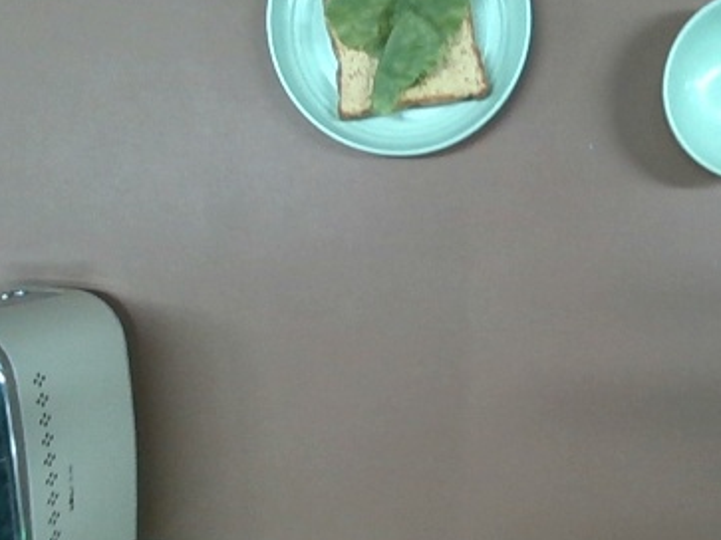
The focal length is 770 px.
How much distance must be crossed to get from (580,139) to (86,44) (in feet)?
1.315

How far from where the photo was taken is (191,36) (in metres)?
0.634

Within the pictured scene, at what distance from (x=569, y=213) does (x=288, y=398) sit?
274 mm

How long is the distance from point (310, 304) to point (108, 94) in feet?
0.767

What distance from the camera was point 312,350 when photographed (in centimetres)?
63.9

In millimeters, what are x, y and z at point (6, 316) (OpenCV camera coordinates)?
(-227, 31, 522)

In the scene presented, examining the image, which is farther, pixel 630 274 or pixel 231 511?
pixel 231 511

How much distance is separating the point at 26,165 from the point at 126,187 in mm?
84

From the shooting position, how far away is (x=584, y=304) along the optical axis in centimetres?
60.3

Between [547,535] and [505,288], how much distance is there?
0.210 meters

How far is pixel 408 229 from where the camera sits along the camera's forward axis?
0.620 m

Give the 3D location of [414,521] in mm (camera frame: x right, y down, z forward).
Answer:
(45, 211, 636)

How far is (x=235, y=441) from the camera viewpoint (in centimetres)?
65.4

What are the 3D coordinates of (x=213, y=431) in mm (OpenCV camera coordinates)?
(-121, 136, 656)

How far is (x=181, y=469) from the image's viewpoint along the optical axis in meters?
0.662

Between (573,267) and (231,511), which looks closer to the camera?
(573,267)

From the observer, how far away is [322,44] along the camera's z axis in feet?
2.003

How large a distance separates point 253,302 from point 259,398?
0.261 feet

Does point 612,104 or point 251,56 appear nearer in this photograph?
point 612,104

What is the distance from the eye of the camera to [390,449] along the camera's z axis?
0.635 metres

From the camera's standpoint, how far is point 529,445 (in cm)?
61.8
